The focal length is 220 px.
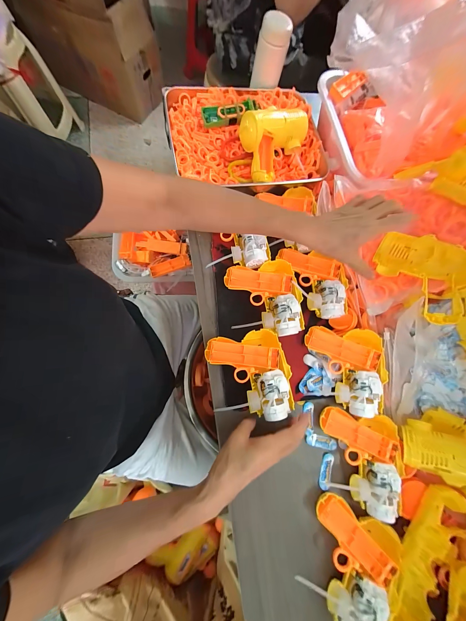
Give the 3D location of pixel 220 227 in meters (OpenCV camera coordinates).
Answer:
(-0.017, -0.115, 0.304)

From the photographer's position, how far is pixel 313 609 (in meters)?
0.293

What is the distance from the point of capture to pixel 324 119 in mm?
473

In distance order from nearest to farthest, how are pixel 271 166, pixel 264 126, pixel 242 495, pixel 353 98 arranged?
pixel 242 495 → pixel 264 126 → pixel 271 166 → pixel 353 98

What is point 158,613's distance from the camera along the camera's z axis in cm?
46.2

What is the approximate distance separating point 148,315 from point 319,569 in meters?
0.490

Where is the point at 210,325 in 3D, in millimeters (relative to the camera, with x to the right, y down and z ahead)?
(-40, 26, 384)

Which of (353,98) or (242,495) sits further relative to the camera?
(353,98)

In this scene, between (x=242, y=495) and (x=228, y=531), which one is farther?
(x=228, y=531)

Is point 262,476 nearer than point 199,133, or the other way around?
point 262,476

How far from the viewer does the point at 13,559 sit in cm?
17.6

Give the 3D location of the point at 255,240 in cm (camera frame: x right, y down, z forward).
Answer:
(4.1, -12.6, 39.4)

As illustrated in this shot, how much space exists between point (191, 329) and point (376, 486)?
17.17 inches

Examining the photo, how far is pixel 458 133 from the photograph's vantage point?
1.261 ft

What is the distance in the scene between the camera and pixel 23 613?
210mm

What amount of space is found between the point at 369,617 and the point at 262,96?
0.868m

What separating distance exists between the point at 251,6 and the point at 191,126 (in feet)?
1.990

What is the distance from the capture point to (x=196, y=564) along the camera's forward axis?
23.17 inches

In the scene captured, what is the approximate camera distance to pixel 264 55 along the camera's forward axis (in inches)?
17.19

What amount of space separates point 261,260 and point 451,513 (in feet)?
1.667

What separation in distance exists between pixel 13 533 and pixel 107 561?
0.474 feet

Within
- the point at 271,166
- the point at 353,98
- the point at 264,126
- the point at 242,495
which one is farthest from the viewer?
the point at 353,98

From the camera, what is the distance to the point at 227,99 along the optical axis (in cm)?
44.3
